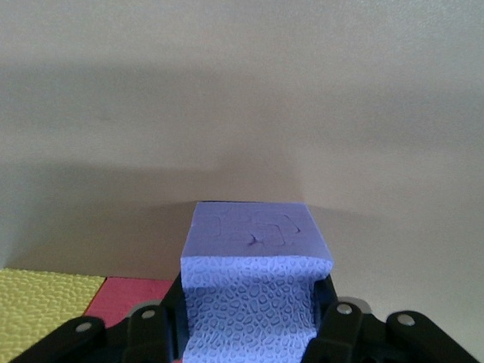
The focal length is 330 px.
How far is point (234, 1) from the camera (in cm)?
14.9
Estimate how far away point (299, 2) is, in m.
0.151
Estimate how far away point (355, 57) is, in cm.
16.0
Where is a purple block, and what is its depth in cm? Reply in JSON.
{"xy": [254, 257], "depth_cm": 13.0}
